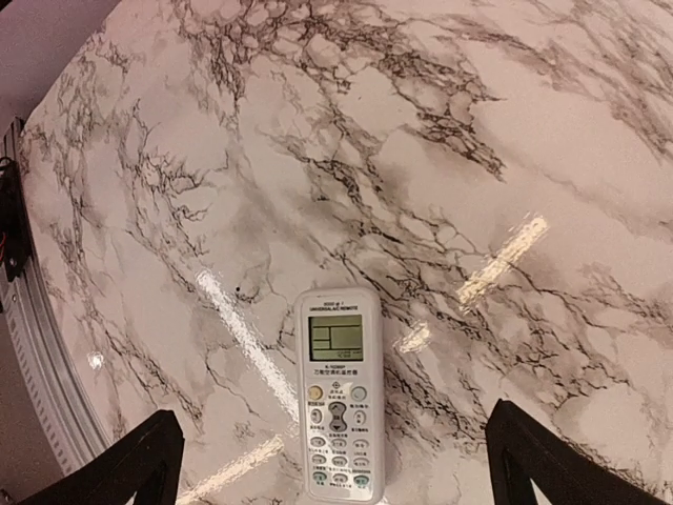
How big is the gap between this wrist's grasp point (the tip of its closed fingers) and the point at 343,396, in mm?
98

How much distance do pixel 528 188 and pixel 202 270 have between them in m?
0.227

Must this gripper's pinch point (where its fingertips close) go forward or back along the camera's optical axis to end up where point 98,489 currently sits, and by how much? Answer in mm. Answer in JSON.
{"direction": "back", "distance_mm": 41}

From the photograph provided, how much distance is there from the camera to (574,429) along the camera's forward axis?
16.2 centimetres

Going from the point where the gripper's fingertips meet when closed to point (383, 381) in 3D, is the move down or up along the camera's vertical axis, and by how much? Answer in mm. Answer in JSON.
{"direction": "down", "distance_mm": 21}

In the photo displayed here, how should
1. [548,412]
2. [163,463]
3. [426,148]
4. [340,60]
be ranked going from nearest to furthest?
1. [163,463]
2. [548,412]
3. [426,148]
4. [340,60]

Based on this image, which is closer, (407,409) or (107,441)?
(407,409)

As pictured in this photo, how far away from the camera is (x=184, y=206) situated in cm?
27.0

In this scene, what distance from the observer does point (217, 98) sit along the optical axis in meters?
0.279

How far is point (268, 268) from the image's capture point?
0.238 metres

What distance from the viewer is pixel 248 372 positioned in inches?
9.08

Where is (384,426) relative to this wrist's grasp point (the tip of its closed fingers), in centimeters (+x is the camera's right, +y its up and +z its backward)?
(2.9, -4.7, -9.0)

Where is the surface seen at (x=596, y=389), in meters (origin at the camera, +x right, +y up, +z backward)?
(0.158, -0.082, -0.162)

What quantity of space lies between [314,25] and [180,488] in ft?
1.298

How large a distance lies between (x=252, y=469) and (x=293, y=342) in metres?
0.100

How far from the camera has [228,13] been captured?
29.8cm

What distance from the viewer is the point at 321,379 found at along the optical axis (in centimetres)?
19.3

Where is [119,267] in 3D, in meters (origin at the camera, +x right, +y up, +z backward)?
(-0.185, -0.016, -0.285)

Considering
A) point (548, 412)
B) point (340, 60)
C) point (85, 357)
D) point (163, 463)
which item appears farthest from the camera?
point (85, 357)

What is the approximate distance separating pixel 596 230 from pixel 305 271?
0.607 ft

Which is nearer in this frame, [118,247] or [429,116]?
[429,116]

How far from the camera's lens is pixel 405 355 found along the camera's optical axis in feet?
0.663

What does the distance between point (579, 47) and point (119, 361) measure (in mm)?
447

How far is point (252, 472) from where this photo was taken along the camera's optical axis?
21.8 cm

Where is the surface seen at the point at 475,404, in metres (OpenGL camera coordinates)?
(0.085, -0.089, -0.184)

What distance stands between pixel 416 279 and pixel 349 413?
0.282 ft
